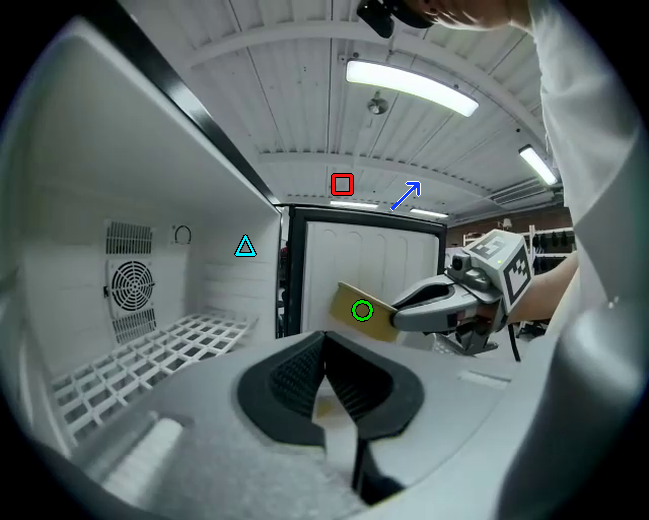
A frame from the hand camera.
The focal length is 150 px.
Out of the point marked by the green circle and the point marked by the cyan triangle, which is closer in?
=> the point marked by the green circle
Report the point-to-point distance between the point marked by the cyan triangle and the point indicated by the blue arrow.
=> roughly 12.9 feet
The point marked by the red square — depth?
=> roughly 11.6 feet
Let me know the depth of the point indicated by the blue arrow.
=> roughly 9.9 feet
